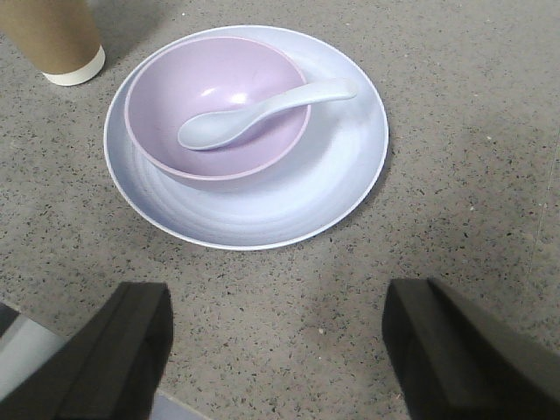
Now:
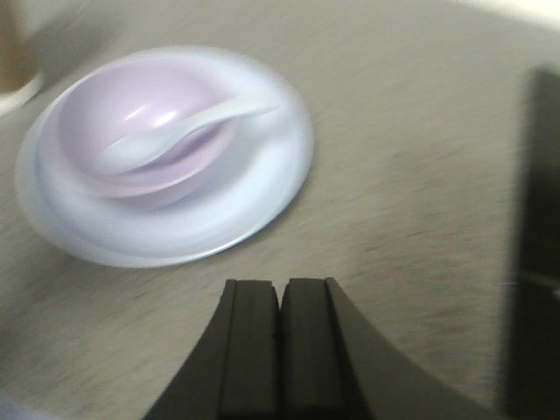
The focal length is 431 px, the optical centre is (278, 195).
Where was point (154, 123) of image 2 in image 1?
[227, 101]
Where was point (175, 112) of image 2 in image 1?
[249, 90]
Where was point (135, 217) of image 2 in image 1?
[206, 200]
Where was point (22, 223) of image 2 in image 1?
[98, 198]
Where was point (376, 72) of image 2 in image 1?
[466, 51]
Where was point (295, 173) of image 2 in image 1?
[373, 165]
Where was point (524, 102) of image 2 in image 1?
out of view
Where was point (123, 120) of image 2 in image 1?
[197, 97]
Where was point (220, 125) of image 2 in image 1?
[297, 109]
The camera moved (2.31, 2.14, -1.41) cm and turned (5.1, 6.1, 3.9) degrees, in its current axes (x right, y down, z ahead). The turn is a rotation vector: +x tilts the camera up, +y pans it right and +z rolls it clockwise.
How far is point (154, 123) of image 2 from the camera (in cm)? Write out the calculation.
In image 1: (227, 101)
Lens distortion: small
Corrected for the turn = (227, 101) rotated by (-5.1, -6.1, -3.9) degrees = (176, 144)
Disparity in x = 176 - 154 = 22 px
Pixels from centre = 176 - 278 = -102 px
Depth = (focal length * move right - pixels from centre * move ahead) / disparity = (431 * 2.31 - (-102) * (-1.41)) / 22 = (995.61 - 143.82) / 22 = 851.79 / 22 = 38.7 cm
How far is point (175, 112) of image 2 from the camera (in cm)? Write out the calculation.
In image 1: (249, 90)
Lens distortion: small
Corrected for the turn = (249, 90) rotated by (-5.1, -6.1, -3.9) degrees = (198, 132)
Disparity in x = 198 - 175 = 23 px
Pixels from centre = 198 - 278 = -80 px
Depth = (focal length * move right - pixels from centre * move ahead) / disparity = (431 * 2.31 - (-80) * (-1.41)) / 23 = (995.61 - 112.8) / 23 = 882.81 / 23 = 38.4 cm
